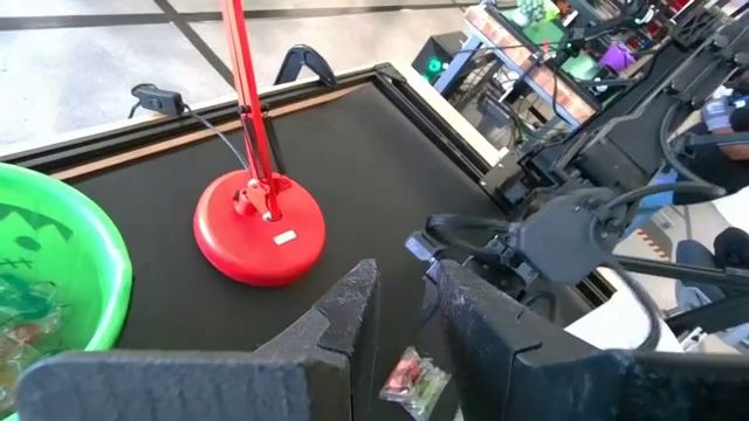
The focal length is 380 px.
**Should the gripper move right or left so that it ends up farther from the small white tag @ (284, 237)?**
Right

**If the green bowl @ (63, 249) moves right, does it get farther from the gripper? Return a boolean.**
False

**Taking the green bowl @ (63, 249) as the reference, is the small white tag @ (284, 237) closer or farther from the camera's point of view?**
Farther

